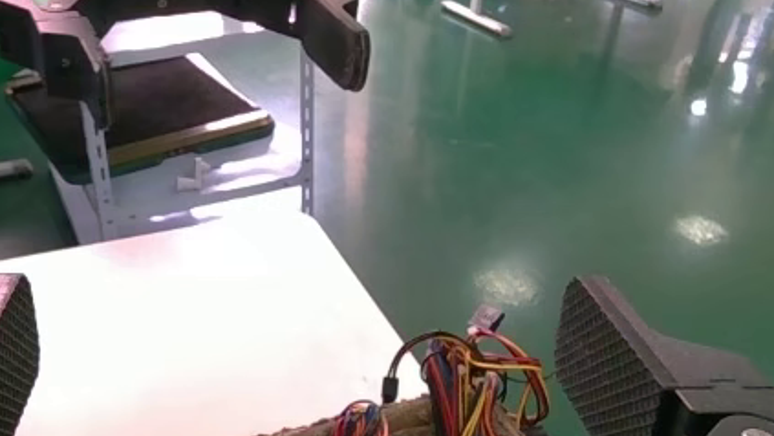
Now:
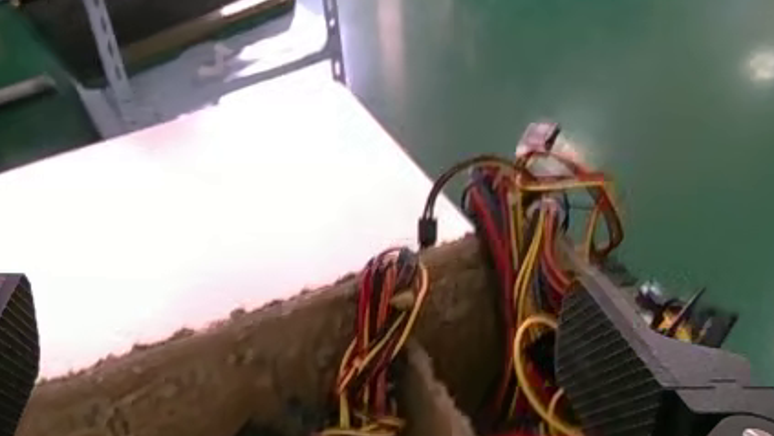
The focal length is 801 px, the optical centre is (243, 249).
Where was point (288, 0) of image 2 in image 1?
[268, 125]
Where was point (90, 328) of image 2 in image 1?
[61, 424]
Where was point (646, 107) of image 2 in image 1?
[585, 260]
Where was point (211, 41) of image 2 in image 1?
[192, 153]
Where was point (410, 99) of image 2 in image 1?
[369, 226]
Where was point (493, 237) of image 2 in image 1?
[444, 402]
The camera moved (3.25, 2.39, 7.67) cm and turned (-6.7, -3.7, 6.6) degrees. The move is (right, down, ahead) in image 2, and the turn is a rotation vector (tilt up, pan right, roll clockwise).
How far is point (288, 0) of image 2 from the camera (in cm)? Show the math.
In image 1: (268, 125)
Lens distortion: small
Corrected for the turn = (268, 125) rotated by (6.7, 3.7, -6.6) degrees = (301, 21)
Disparity in y = 21 - 0 = 21 px
Pixels from centre = 21 - 249 = -228 px
Depth = (focal length * move down - pixels from centre * move ahead) / disparity = (801 * 2.39 - (-228) * 7.67) / 21 = (1914.39 - (-1748.76)) / 21 = 3663.15 / 21 = 174.4 cm
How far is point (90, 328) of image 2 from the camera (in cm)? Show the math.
In image 1: (61, 424)
Lens distortion: small
Corrected for the turn = (61, 424) rotated by (6.7, 3.7, -6.6) degrees = (133, 343)
Disparity in x = 133 - 90 = 43 px
Pixels from centre = 133 - 243 = -110 px
Depth = (focal length * move right - pixels from centre * move ahead) / disparity = (801 * 3.25 - (-110) * 7.67) / 43 = (2603.25 - (-843.7)) / 43 = 3446.95 / 43 = 80.2 cm
